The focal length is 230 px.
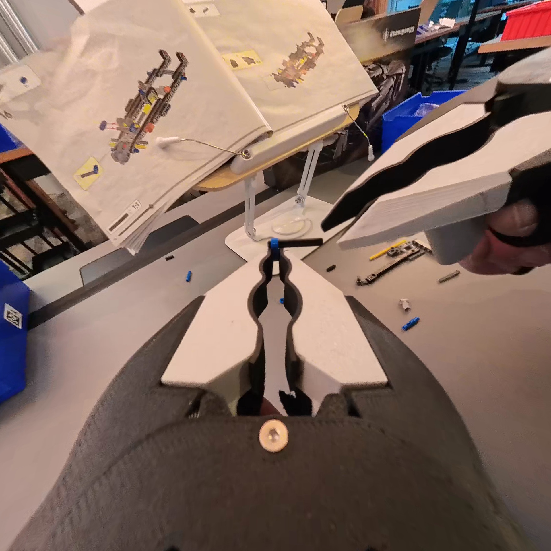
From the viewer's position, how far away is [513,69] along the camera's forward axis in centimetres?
12.2

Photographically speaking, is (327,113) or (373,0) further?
(373,0)

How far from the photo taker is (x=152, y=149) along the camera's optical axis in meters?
0.25

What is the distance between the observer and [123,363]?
30.7 cm

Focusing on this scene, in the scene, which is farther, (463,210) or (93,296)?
(93,296)

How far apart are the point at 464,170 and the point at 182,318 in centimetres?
12.3

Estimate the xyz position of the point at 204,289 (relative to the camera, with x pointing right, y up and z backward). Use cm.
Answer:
(-11.7, -2.4, -38.0)

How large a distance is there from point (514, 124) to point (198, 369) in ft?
0.51

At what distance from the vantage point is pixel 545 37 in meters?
1.05

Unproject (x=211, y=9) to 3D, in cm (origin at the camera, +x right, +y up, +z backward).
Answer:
(-8.3, 34.2, -29.7)

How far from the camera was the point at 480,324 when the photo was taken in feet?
0.87

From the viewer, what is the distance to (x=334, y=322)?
82 millimetres

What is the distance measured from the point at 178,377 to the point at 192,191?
257.3 centimetres

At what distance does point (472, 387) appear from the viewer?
222mm

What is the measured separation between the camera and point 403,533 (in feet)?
0.12

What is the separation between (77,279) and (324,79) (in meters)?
0.57

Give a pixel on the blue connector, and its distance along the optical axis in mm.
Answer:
(274, 244), 131 mm

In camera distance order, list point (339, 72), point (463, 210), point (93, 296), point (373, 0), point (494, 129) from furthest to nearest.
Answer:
point (373, 0)
point (93, 296)
point (339, 72)
point (494, 129)
point (463, 210)
